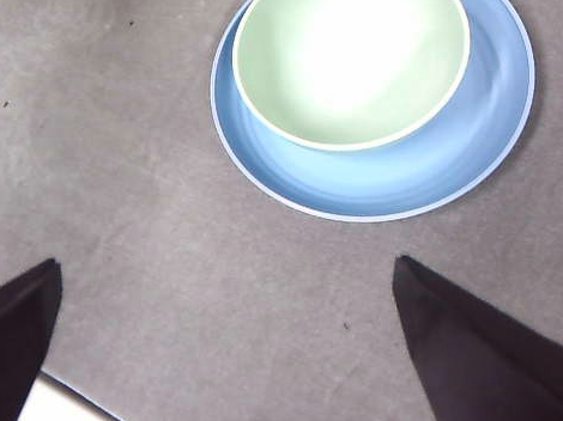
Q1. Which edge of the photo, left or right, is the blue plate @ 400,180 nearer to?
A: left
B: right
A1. B

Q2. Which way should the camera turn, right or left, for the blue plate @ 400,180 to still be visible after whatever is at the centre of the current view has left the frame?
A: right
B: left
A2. A

